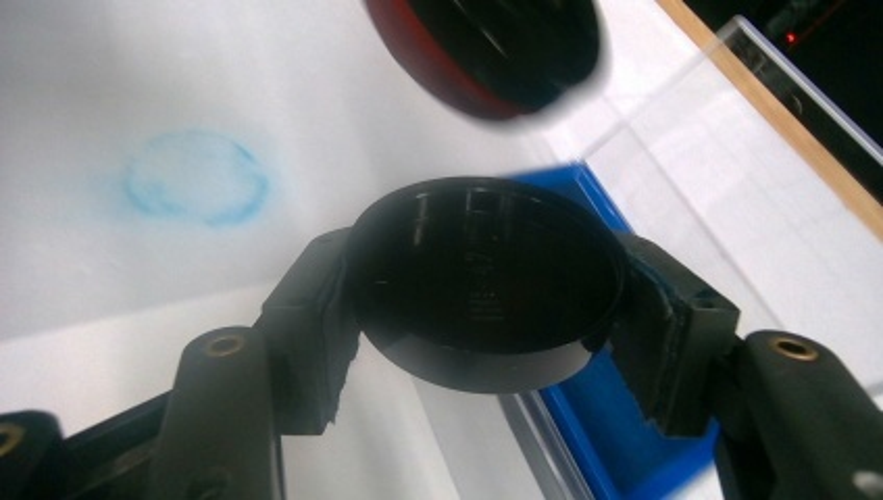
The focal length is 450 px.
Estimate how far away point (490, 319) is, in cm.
8.3
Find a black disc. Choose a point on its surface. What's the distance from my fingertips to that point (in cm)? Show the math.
Where the fingertips would meet: pixel (476, 276), depth ≈ 11.2 cm
Black disc: pixel (484, 282), depth ≈ 8.9 cm
Forward = object depth - fingertip depth = 8.9 - 11.2 = -2.3 cm
Right of the fingertips ≈ 0.0 cm
Down from the fingertips ≈ 0.0 cm
Distance = √(forward² + right² + down²) = √((-2.3)² + 0.0² + 0.0²) = 2.3 cm
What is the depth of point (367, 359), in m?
0.15
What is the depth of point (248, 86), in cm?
20.2
